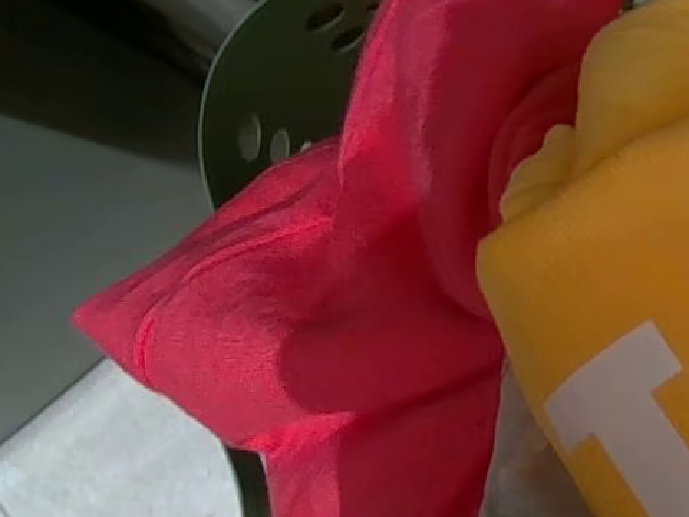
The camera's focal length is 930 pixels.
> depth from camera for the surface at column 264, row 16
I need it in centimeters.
About 43.7 centimeters from the camera.
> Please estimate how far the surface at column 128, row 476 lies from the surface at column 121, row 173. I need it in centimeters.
Straight line: 31.3 centimeters.
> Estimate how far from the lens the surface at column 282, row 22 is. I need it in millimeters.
Around 446 millimeters.
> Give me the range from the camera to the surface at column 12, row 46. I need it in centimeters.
44.0 centimeters.
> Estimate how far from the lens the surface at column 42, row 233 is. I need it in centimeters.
Around 55.3 centimeters.
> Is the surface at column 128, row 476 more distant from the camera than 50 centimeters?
Yes.
